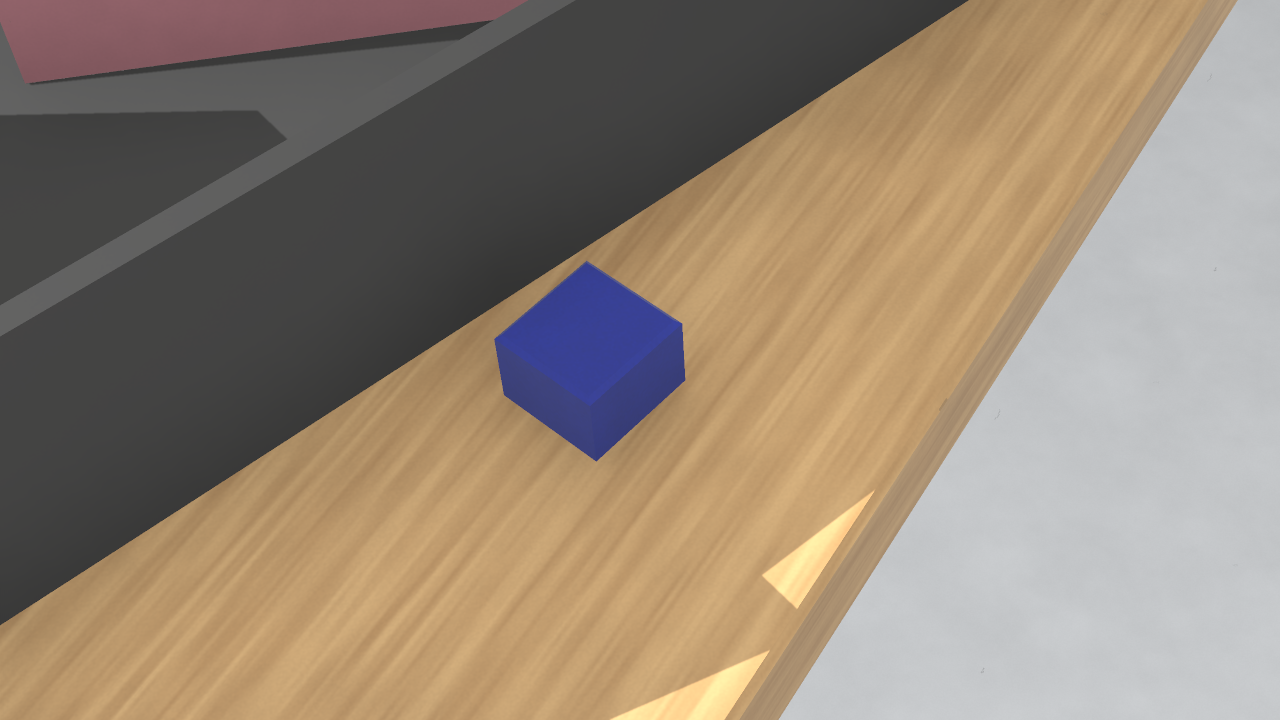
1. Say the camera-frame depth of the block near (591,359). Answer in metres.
Approximately 0.420 m.
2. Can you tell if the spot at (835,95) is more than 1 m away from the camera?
No.
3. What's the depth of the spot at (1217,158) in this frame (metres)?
Approximately 1.312 m.
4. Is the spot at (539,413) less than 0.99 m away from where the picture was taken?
Yes.
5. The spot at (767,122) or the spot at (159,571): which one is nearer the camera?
The spot at (159,571).
